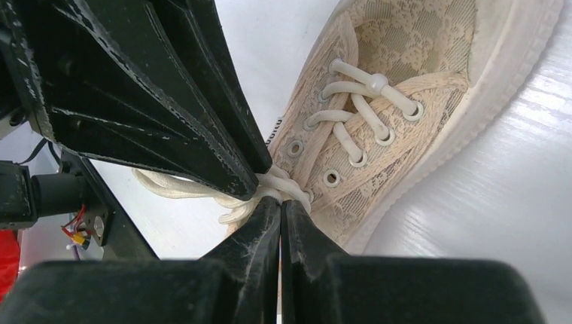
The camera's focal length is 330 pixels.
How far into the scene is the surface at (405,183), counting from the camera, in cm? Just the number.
15.8

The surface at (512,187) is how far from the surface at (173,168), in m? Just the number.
0.161

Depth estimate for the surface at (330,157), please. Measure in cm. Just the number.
15.8

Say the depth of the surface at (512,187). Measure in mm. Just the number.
160

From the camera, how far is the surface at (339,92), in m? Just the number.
0.157

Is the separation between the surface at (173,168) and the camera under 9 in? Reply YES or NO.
YES

